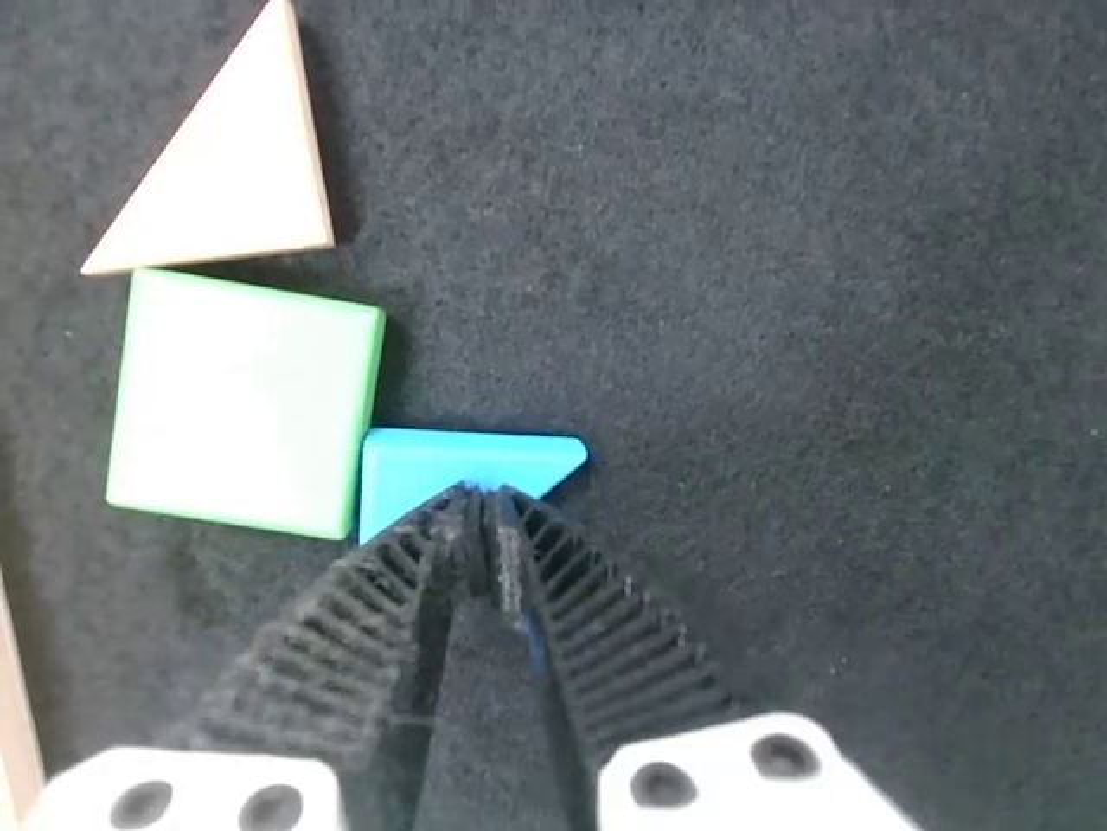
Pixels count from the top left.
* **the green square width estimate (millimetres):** 37
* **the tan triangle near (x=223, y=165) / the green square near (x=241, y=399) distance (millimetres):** 35
